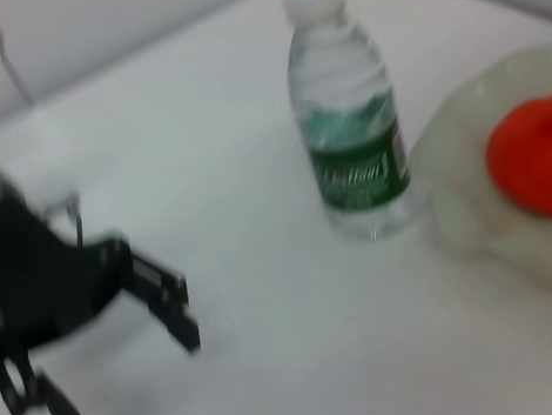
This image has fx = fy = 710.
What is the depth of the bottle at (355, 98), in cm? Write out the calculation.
Actual size ≈ 5.8 cm
Edge pixels: (296, 118), (390, 87)
Apparent size = √((390 − 296)² + (118 − 87)²) = 99 px
Distance from the camera = focal length × actual size / apparent size = 710 × 5.8 / 99 = 41.6 cm
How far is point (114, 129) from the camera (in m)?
0.717
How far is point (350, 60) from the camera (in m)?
0.402
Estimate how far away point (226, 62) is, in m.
0.746
